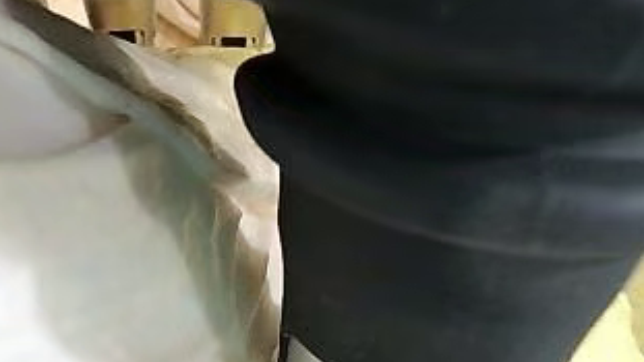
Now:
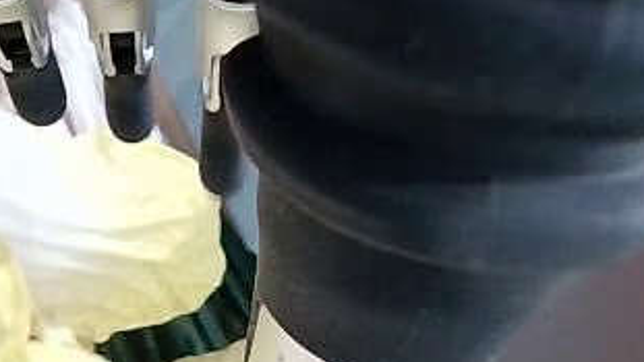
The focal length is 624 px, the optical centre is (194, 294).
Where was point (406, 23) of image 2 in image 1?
on the gripper
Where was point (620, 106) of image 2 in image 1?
on the gripper
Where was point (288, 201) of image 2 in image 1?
on the gripper
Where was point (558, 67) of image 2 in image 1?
on the gripper
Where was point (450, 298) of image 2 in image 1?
on the gripper
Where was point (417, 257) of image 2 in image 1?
on the gripper
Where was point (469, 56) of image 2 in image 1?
on the gripper
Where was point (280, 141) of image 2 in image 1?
on the gripper
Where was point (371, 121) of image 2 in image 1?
on the gripper
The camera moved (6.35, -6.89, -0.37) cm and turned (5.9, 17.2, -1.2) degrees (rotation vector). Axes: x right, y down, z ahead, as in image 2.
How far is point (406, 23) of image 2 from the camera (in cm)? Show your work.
Match in image 1: it moves with the camera, so can't triangulate
Estimated depth ≈ 5.2 cm
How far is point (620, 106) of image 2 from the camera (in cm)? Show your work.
Match in image 1: it moves with the camera, so can't triangulate
Estimated depth ≈ 5.2 cm
